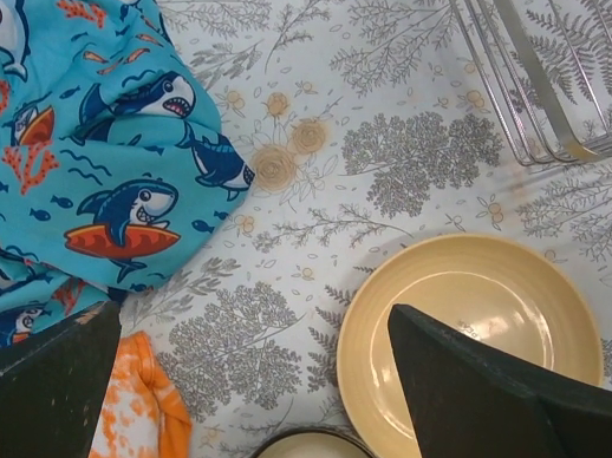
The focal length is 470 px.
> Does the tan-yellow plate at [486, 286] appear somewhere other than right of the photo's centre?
no
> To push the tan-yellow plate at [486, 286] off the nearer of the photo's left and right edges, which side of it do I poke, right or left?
left
